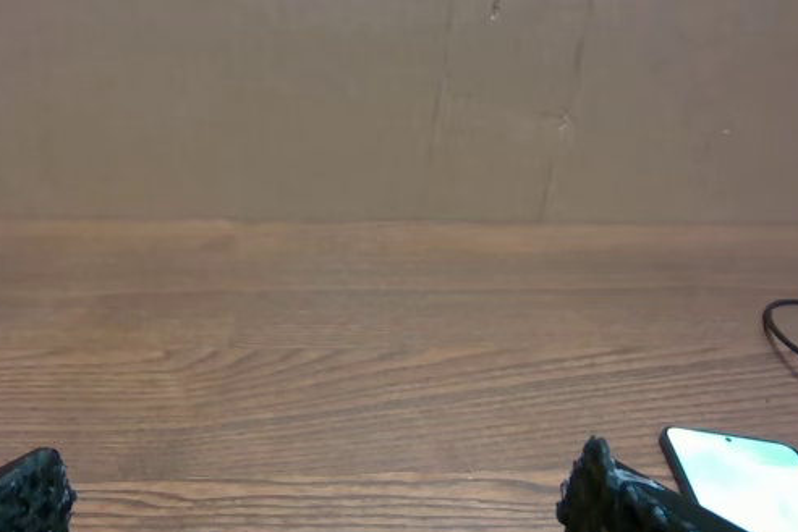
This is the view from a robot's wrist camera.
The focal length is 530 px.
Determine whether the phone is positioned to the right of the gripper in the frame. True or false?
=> True.
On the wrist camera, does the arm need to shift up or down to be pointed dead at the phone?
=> Down.
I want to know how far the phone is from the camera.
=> Approximately 11.9 in.
